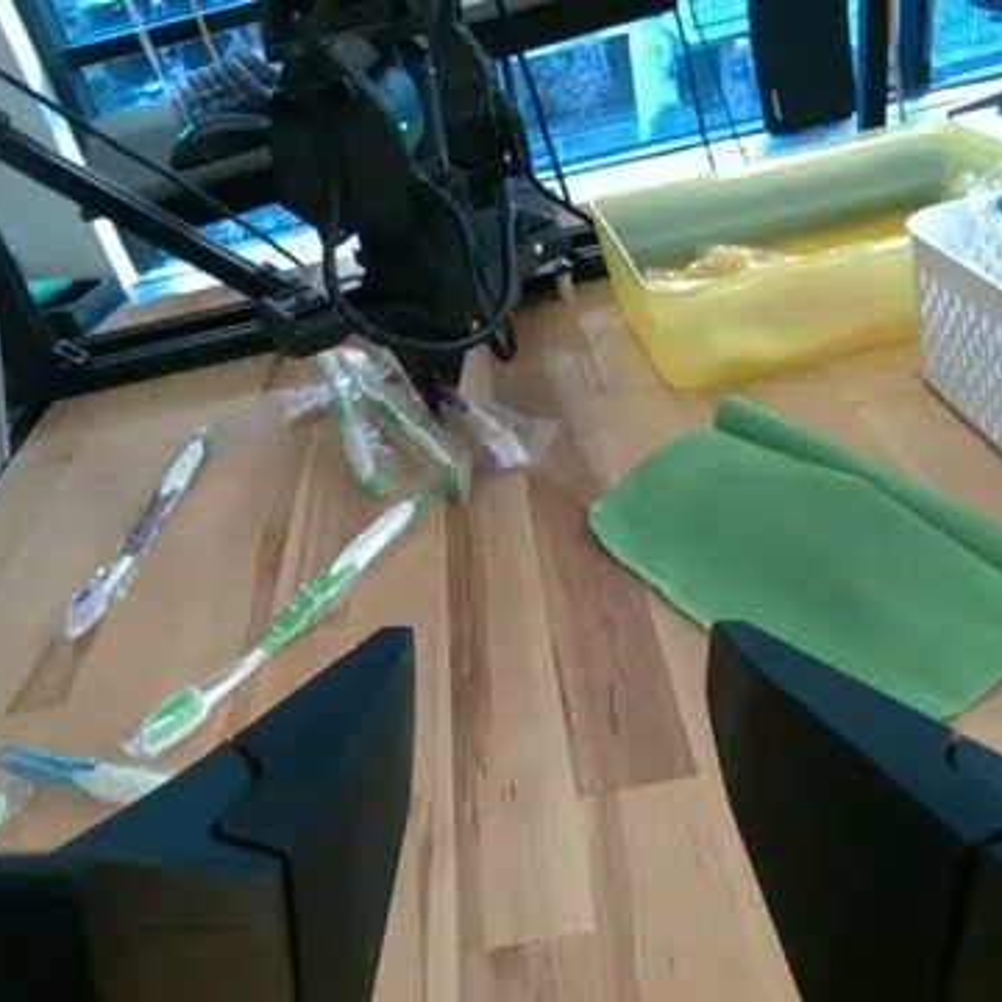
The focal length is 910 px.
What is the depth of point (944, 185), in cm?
62.8
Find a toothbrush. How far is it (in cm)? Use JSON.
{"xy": [190, 705], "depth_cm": 38.8}
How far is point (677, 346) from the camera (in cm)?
50.8
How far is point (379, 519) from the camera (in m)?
0.469
